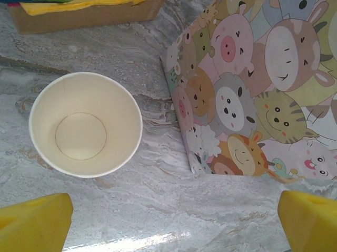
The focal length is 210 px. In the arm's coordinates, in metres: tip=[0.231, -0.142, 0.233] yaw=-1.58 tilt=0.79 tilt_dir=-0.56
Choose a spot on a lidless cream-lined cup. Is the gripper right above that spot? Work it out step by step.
Lidless cream-lined cup: pixel (85, 124)
Spot straight below the gripper: (99, 179)
Offset right in the image ≈ -0.026 m
Offset up in the image ≈ 0.071 m
Image right, in the arm's axes = (cos(yaw), sin(yaw)) = (cos(-1.58), sin(-1.58)) = (-0.009, -1.000)
Image up, in the arm's axes = (-sin(yaw), cos(yaw)) = (1.000, -0.009)
Move = offset right × image right + offset up × image up = -0.026 × (-0.009, -1.000) + 0.071 × (1.000, -0.009) = (0.071, 0.025) m
Goal = tip + move = (0.231, -0.142) + (0.071, 0.025) = (0.302, -0.117) m
Length of the move = √(0.071² + 0.025²) = 0.075 m
Lined up (within 0.02 m)? 0.075 ≥ 0.02, so no
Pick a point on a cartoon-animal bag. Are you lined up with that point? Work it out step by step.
Cartoon-animal bag: pixel (253, 89)
Spot straight below the gripper: (99, 179)
Offset right in the image ≈ 0.110 m
Offset up in the image ≈ 0.090 m
Image right, in the arm's axes = (cos(yaw), sin(yaw)) = (cos(-1.58), sin(-1.58)) = (-0.009, -1.000)
Image up, in the arm's axes = (-sin(yaw), cos(yaw)) = (1.000, -0.009)
Move = offset right × image right + offset up × image up = 0.110 × (-0.009, -1.000) + 0.090 × (1.000, -0.009) = (0.089, -0.111) m
Goal = tip + move = (0.231, -0.142) + (0.089, -0.111) = (0.320, -0.253) m
Length of the move = √(0.089² + (-0.111)²) = 0.142 m
Lined up (within 0.02 m)? 0.142 ≥ 0.02, so no
